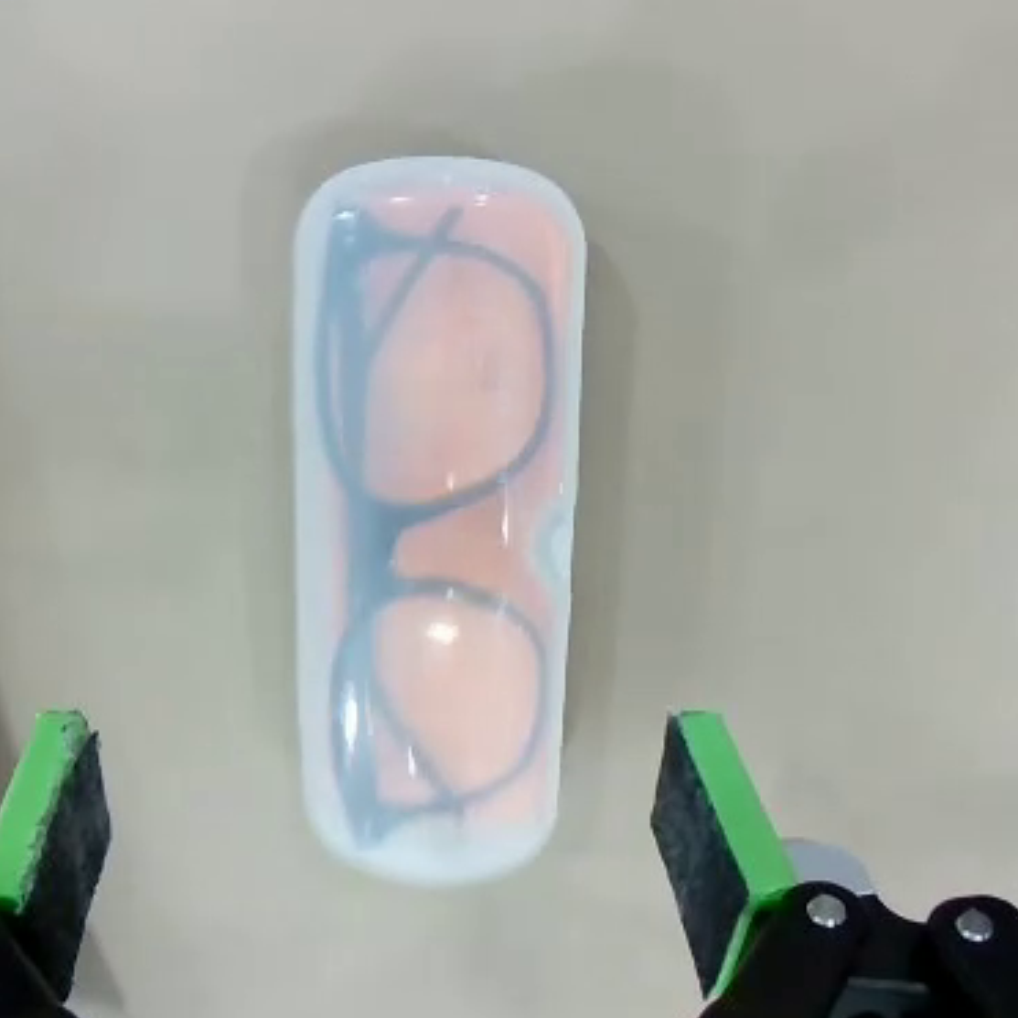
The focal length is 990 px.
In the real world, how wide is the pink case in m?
About 0.067 m.
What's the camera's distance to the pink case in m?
About 0.235 m.
